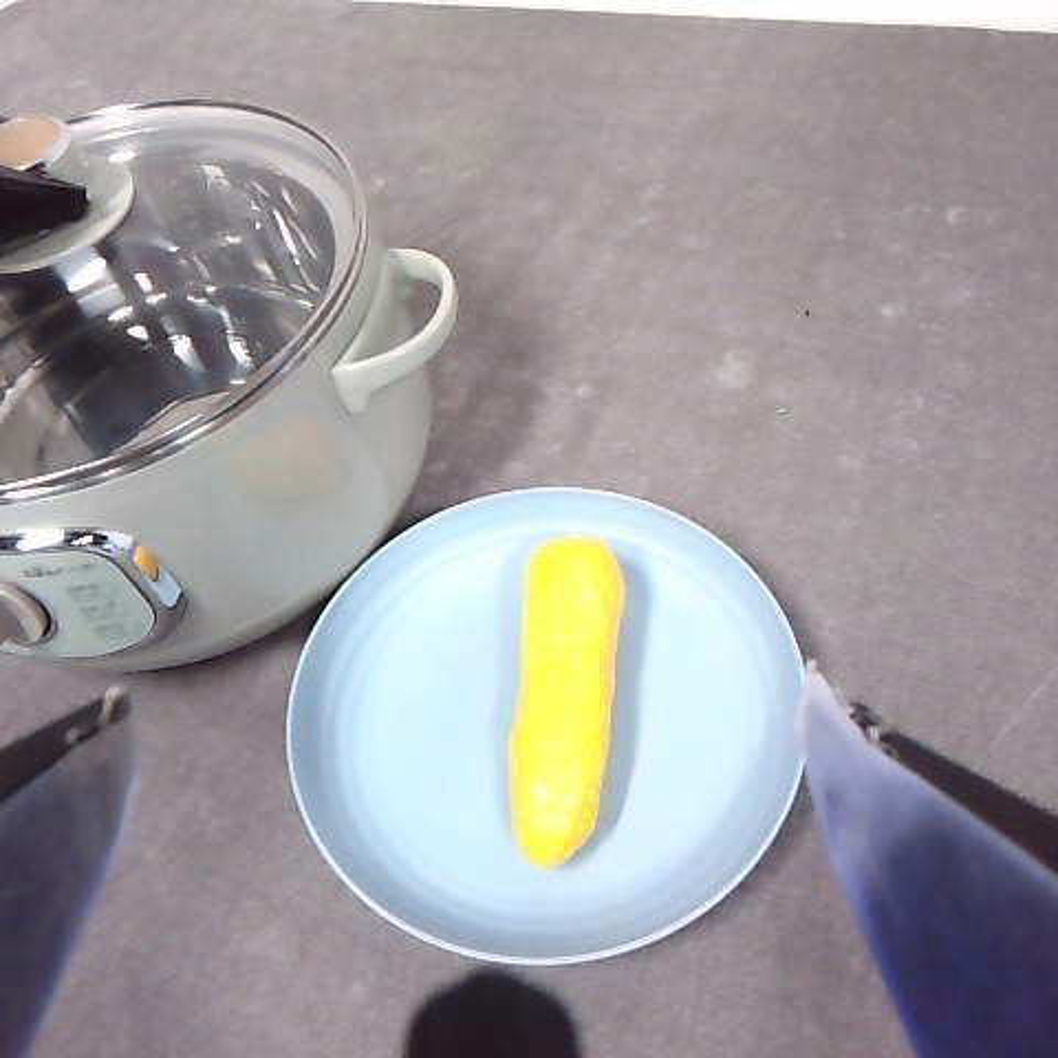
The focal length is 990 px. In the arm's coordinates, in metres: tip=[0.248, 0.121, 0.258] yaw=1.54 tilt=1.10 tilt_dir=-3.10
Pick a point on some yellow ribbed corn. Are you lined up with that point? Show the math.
Yellow ribbed corn: pixel (558, 743)
Spot straight below the gripper: below the picture
Error right in the picture: about 0.004 m
Error up in the picture: about 0.108 m
Picture right, in the arm's axes = (cos(yaw), sin(yaw)) = (cos(1.54), sin(1.54)) = (0.031, 1.000)
Picture up, in the arm's axes = (-sin(yaw), cos(yaw)) = (-1.000, 0.031)
Move = error right * picture right + error up * picture up = 0.004 * (0.031, 1.000) + 0.108 * (-1.000, 0.031) = (-0.108, 0.007) m
New position = tip + move = (0.248, 0.121) + (-0.108, 0.007) = (0.140, 0.128) m
Length of the move = sqrt((-0.108)^2 + 0.007^2) = 0.108 m
Lined up (within 0.02 m)? 0.108 >= 0.02, so no
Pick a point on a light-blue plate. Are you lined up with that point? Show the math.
Light-blue plate: pixel (406, 673)
Spot straight below the gripper: below the picture
Error right in the picture: about -0.060 m
Error up in the picture: about 0.160 m
Picture right, in the arm's axes = (cos(yaw), sin(yaw)) = (cos(1.54), sin(1.54)) = (0.031, 1.000)
Picture up, in the arm's axes = (-sin(yaw), cos(yaw)) = (-1.000, 0.031)
Move = error right * picture right + error up * picture up = -0.060 * (0.031, 1.000) + 0.160 * (-1.000, 0.031) = (-0.162, -0.055) m
New position = tip + move = (0.248, 0.121) + (-0.162, -0.055) = (0.086, 0.066) m
Length of the move = sqrt((-0.162)^2 + (-0.055)^2) = 0.171 m
Lined up (within 0.02 m)? 0.171 >= 0.02, so no
